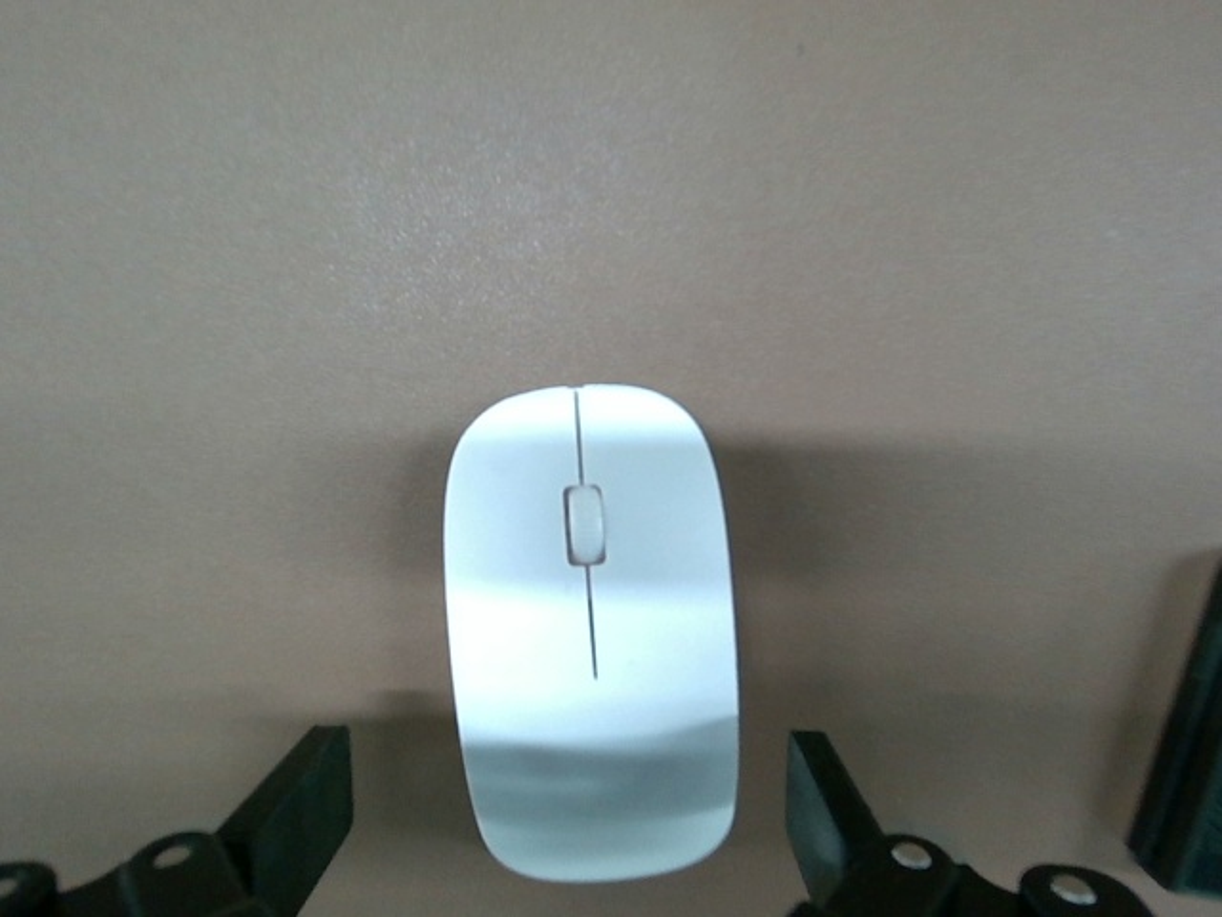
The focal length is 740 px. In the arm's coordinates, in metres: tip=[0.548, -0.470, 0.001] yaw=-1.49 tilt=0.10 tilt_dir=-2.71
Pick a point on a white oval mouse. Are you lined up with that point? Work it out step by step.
White oval mouse: at (592, 671)
Spot straight below the gripper: (570, 746)
Error right in the image: about 0.005 m
Error up in the image: about 0.022 m
Image right, in the arm's axes = (cos(yaw), sin(yaw)) = (cos(-1.49), sin(-1.49)) = (0.081, -0.997)
Image up, in the arm's axes = (-sin(yaw), cos(yaw)) = (0.997, 0.081)
Move = error right * image right + error up * image up = 0.005 * (0.081, -0.997) + 0.022 * (0.997, 0.081) = (0.022, -0.003) m
Goal = tip + move = (0.548, -0.470) + (0.022, -0.003) = (0.570, -0.473) m
Length of the move = sqrt(0.022^2 + (-0.003)^2) = 0.022 m
Lined up (within 0.02 m)? 0.022 >= 0.02, so no
